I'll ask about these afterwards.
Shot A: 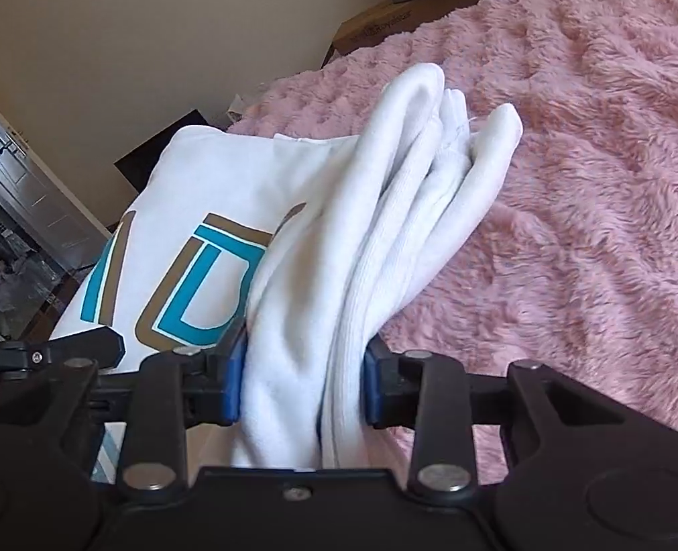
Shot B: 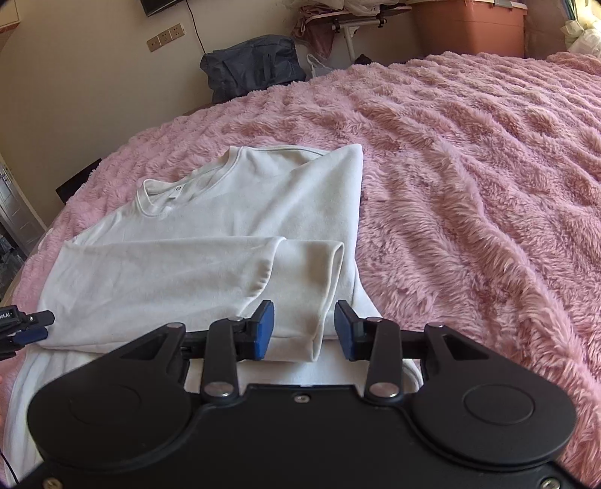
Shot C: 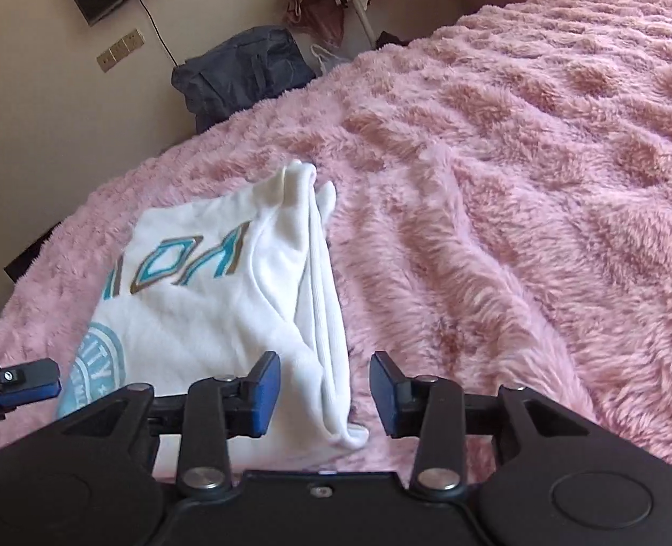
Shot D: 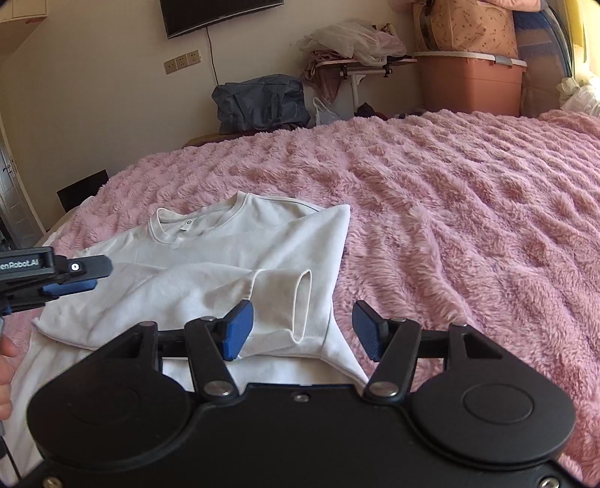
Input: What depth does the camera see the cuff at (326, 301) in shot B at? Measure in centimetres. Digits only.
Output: 16.8
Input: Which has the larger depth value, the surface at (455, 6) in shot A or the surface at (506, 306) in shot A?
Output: surface at (455, 6) in shot A
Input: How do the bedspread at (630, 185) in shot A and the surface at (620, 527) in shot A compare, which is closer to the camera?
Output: surface at (620, 527) in shot A
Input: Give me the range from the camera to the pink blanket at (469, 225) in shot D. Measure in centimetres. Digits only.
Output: 31.3
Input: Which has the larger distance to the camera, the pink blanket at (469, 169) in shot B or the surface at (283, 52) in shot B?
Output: surface at (283, 52) in shot B
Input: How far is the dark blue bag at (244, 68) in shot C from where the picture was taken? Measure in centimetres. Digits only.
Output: 135.0
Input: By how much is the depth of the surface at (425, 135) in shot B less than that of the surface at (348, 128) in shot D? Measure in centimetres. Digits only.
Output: 50.8
